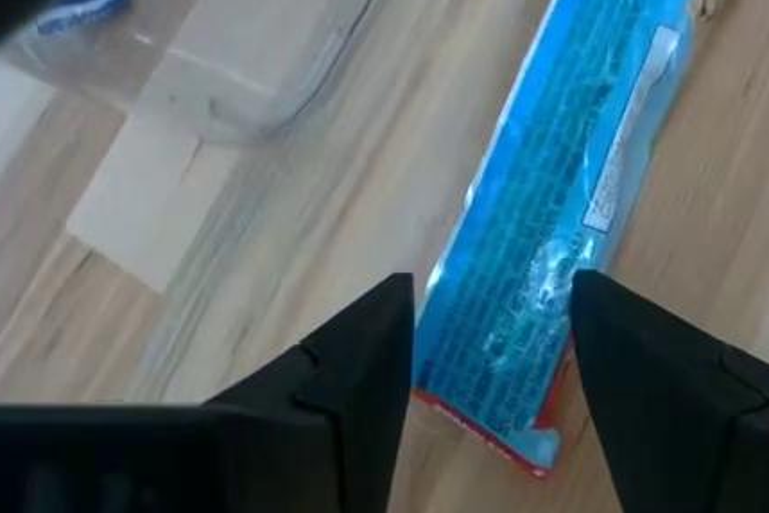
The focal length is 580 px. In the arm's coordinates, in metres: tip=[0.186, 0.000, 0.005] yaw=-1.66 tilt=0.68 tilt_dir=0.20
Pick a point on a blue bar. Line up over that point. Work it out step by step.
Blue bar: pixel (574, 194)
Spot straight below the gripper: (499, 303)
Error right in the picture ≈ 0.015 m
Error up in the picture ≈ 0.021 m
Picture right, in the arm's axes = (cos(yaw), sin(yaw)) = (cos(-1.66), sin(-1.66)) = (-0.089, -0.996)
Picture up, in the arm's axes = (-sin(yaw), cos(yaw)) = (0.996, -0.089)
Move = error right × picture right + error up × picture up = 0.015 × (-0.089, -0.996) + 0.021 × (0.996, -0.089) = (0.020, -0.017) m
Target = tip + move = (0.186, 0.000) + (0.020, -0.017) = (0.206, -0.017) m
Length of the move = √(0.020² + (-0.017)²) = 0.026 m
Already lined up (within 0.02 m)? 0.026 ≥ 0.02, so no
